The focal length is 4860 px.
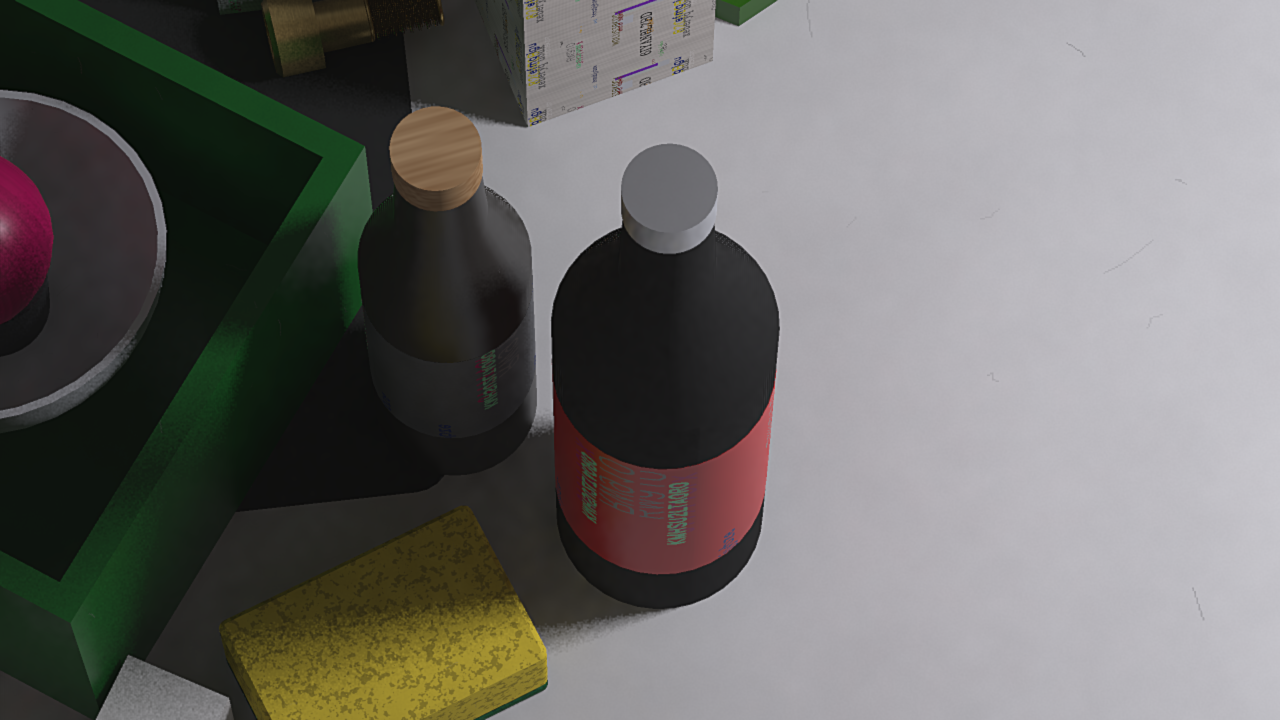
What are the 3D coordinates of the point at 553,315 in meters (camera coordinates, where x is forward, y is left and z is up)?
(1.608, 0.029, 0.015)

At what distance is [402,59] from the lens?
1.845m

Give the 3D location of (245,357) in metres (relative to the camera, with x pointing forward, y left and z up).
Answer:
(1.686, 0.137, 0.001)

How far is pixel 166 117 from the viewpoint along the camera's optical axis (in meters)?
1.747

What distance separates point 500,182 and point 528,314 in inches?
5.87

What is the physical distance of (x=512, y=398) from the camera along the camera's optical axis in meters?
1.736

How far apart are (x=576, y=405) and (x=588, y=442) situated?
2.4 centimetres

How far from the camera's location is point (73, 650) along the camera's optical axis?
5.478 feet

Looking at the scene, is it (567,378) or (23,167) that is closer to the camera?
(567,378)

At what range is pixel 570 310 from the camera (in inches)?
62.77

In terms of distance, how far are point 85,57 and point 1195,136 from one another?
0.422 metres

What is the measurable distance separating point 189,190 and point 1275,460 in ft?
1.359

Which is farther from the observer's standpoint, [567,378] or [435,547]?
[435,547]

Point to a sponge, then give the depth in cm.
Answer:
[393,635], 172.2 cm

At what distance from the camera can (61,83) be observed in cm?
177.3

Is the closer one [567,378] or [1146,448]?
[567,378]

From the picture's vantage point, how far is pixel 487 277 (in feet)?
5.383

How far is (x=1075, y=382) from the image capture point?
1.802 meters
